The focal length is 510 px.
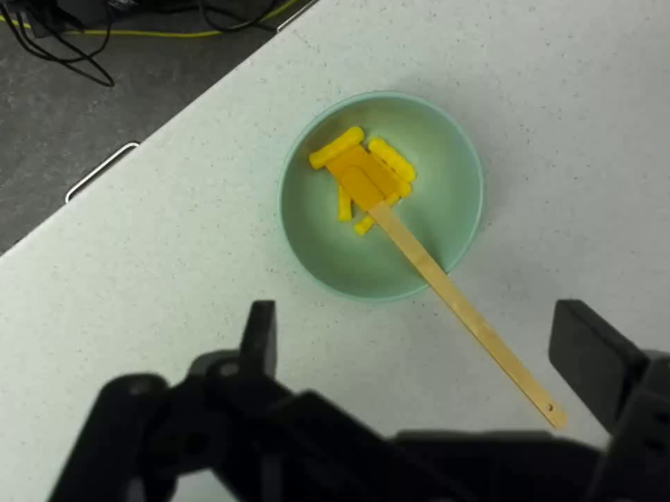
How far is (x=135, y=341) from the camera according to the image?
506 millimetres

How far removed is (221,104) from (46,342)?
0.290 metres

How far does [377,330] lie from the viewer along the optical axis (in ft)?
1.767

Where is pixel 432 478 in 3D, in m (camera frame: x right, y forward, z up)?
(0.014, 0.076, -0.033)

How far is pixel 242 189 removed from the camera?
48.1cm

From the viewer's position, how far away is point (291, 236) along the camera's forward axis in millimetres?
432

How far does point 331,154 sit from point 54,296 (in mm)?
299

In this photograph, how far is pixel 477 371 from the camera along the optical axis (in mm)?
571

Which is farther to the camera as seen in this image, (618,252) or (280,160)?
(618,252)

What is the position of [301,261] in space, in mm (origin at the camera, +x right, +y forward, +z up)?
(-29, 428, -8)

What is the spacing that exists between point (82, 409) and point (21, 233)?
3.593ft

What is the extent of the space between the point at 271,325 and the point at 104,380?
0.445 m

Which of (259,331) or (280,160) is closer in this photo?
(259,331)

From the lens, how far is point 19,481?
52.3cm

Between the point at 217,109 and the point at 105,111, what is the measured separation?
105.7 cm

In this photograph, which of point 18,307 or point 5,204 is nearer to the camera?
point 18,307

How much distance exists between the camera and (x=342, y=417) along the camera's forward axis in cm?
9.3

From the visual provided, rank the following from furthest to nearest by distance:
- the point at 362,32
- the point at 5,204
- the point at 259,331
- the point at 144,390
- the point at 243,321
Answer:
the point at 5,204 > the point at 243,321 > the point at 362,32 > the point at 259,331 > the point at 144,390

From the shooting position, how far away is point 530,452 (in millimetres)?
93

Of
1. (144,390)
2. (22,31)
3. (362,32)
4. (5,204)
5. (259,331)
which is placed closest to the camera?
(144,390)

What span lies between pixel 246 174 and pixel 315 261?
10.7cm

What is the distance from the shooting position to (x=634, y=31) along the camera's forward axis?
1.618ft

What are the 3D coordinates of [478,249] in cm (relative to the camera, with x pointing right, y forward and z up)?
(14.6, 53.0, 0.1)
